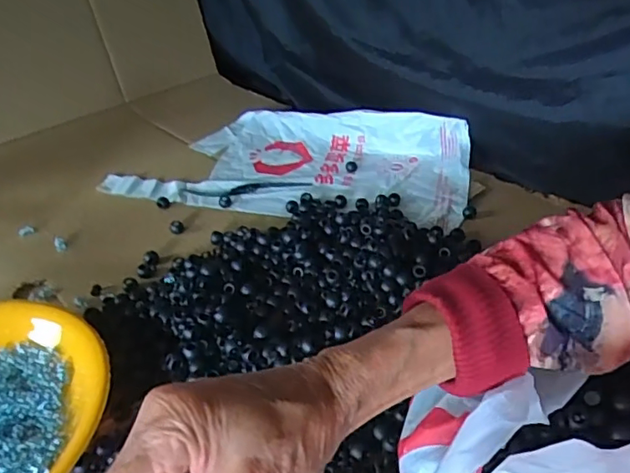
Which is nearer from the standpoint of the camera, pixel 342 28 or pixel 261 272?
pixel 261 272

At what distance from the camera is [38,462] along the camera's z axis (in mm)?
363

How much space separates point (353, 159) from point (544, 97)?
0.261 meters

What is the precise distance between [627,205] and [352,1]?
549 millimetres

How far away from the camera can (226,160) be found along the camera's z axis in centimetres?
77.4

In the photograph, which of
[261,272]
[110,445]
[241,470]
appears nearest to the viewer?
[241,470]

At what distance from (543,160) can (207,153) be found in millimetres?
456

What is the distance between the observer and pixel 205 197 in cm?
68.8

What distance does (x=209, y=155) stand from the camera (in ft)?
2.608

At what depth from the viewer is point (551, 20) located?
57.8 centimetres

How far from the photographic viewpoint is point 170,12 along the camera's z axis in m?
1.020

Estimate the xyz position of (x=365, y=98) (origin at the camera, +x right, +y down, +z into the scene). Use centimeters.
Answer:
(7.8, -21.3, 83.7)

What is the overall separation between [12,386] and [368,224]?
357mm

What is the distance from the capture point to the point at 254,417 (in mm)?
207

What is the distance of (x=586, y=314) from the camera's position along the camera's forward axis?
0.292 m

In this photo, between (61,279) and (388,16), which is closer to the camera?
(61,279)

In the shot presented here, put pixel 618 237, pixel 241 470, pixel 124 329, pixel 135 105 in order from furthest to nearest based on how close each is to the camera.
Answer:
pixel 135 105 > pixel 124 329 > pixel 618 237 > pixel 241 470

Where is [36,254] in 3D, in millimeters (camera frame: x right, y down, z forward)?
(-316, 20, 616)

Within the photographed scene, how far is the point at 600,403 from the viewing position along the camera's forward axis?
0.323 metres

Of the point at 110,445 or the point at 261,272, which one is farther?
the point at 261,272

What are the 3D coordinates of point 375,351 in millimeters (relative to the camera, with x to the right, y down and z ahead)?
(28, 52, 248)

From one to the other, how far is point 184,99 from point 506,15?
570 millimetres

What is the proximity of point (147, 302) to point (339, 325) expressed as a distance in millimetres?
183
